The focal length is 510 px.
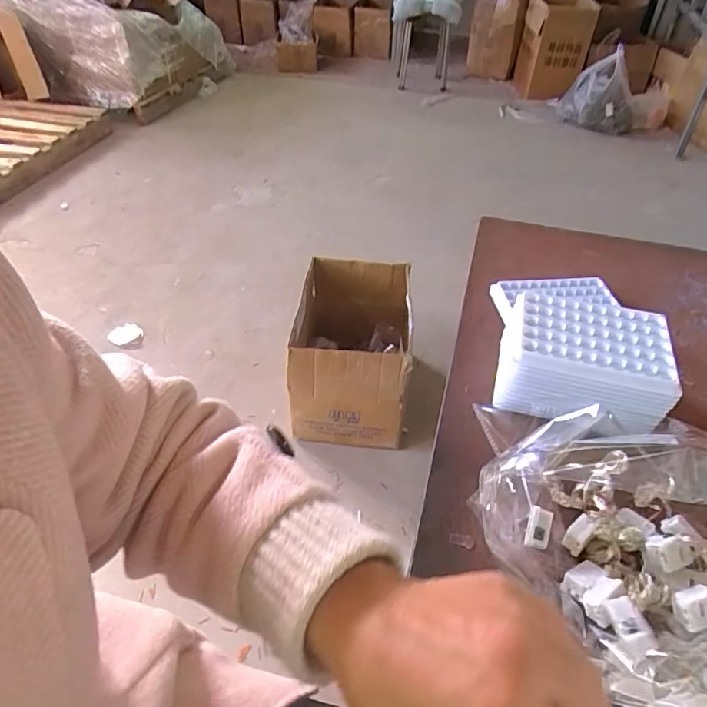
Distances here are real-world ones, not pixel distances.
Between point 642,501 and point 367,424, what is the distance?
2.757 feet

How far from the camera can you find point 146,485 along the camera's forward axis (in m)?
0.31

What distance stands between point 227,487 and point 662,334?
377 millimetres

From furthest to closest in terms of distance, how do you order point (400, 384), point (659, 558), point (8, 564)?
point (400, 384) → point (659, 558) → point (8, 564)

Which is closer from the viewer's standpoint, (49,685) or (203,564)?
(49,685)

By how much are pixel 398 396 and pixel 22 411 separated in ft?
3.12

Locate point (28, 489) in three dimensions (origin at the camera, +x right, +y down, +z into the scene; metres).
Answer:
(-0.128, 0.054, 0.202)

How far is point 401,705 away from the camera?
0.20 m

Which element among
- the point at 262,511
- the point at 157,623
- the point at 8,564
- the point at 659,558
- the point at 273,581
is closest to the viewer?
the point at 8,564

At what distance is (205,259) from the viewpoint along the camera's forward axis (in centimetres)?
192.1

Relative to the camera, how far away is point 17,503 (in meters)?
0.20

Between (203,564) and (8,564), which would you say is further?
(203,564)

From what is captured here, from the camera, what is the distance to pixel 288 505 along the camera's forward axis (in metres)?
0.27

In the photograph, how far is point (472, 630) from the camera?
211 mm

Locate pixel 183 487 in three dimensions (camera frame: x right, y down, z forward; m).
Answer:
(-0.100, 0.079, 0.302)

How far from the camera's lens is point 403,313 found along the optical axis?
1414 mm

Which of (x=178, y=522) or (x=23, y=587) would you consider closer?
(x=23, y=587)

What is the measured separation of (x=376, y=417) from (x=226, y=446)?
2.939ft

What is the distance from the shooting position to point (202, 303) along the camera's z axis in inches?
67.84

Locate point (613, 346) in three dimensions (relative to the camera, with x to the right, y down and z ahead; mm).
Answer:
(219, -6, 433)

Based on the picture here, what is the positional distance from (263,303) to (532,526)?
4.493 ft

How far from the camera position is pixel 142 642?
40.3 centimetres

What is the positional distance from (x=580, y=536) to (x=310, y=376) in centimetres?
83.5
